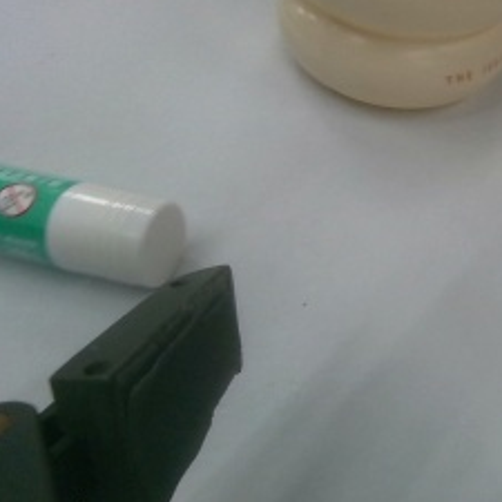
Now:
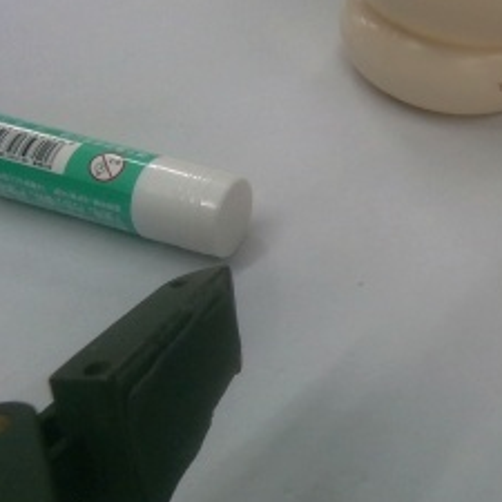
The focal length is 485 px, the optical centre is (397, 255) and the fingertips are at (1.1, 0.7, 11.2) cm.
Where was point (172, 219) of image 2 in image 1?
[94, 251]
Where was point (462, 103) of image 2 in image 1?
[410, 98]
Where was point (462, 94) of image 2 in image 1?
[410, 89]
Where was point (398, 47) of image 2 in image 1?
[340, 41]
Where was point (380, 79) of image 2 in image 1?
[323, 74]
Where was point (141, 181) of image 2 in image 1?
[55, 213]
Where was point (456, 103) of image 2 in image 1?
[403, 98]
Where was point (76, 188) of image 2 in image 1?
out of view
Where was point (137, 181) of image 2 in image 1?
[50, 214]
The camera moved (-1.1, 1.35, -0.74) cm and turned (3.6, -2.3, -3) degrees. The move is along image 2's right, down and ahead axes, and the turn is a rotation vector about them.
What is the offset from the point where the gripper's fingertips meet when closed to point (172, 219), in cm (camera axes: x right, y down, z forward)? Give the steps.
Same point in image 1: (94, 251)
Lens distortion: small
Without the rotation = (94, 251) rotated by (-3.6, 2.3, 3) degrees = (120, 266)
Parallax in x = 120 - 172 = -52 px
Pixels from centre = 120 - 397 = -277 px
Depth = (focal length · move right - pixels from centre · move ahead) / parallax = (485 · (-1.1) - (-277) · (-0.74)) / (-52) = (-533.5 - 204.98) / (-52) = -738.48 / (-52) = 14.2 cm
Right of the camera = (x - centre x) · depth / focal length = (172 - 397) · 14.2 / 485 = -6.6 cm
Down from the camera = (y - centre y) · depth / focal length = (219 - 255) · 14.2 / 485 = -1.1 cm
Offset = (right, down, depth) - fingertips = (-6.6, -1.1, 14.2) - (1.1, 0.7, 11.2) = (-7.7, -1.8, 3.0) cm
Between the fingers? no
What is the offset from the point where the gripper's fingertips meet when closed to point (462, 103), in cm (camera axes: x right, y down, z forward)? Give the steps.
Same point in image 1: (410, 98)
Lens distortion: small
Without the rotation = (410, 98) rotated by (-3.6, 2.3, 3) degrees = (436, 132)
Parallax in y = 132 - 103 = 29 px
Pixels from centre = 132 - 255 = -123 px
Depth = (focal length · move down - pixels from centre · move ahead) / parallax = (485 · 1.35 - (-123) · (-0.74)) / 29 = (654.75 - 91.02) / 29 = 563.73 / 29 = 19.4 cm
Right of the camera = (x - centre x) · depth / focal length = (462 - 397) · 19.4 / 485 = 2.6 cm
Down from the camera = (y - centre y) · depth / focal length = (103 - 255) · 19.4 / 485 = -6.1 cm
Offset = (right, down, depth) - fingertips = (2.6, -6.1, 19.4) - (1.1, 0.7, 11.2) = (1.5, -6.8, 8.2) cm
Between the fingers? no
